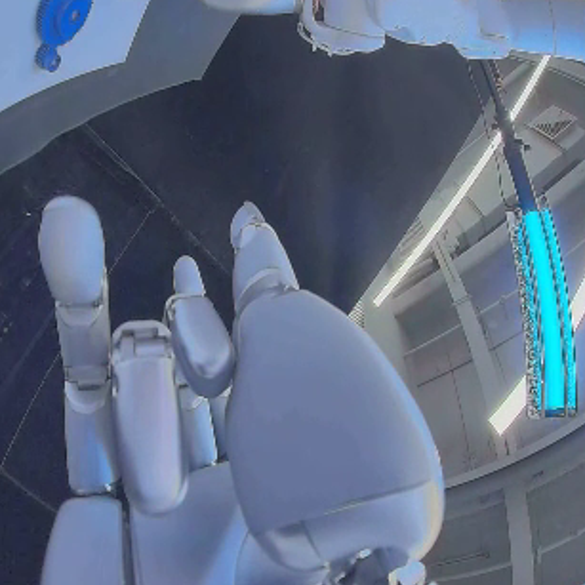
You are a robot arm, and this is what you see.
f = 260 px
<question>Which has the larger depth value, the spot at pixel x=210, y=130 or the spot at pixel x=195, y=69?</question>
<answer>The spot at pixel x=210, y=130.</answer>
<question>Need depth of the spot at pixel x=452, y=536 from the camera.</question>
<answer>About 140.0 cm.</answer>
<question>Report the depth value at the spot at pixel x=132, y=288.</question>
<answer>About 68.4 cm.</answer>
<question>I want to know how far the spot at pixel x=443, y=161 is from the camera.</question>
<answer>About 119.9 cm.</answer>
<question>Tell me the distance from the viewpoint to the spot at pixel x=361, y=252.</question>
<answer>About 129.4 cm.</answer>
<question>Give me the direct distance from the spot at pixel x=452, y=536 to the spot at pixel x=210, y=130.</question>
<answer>About 251.3 cm.</answer>
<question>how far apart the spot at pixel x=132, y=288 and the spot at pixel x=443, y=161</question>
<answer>About 150.2 cm.</answer>
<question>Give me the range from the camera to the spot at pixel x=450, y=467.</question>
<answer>About 197.7 cm.</answer>
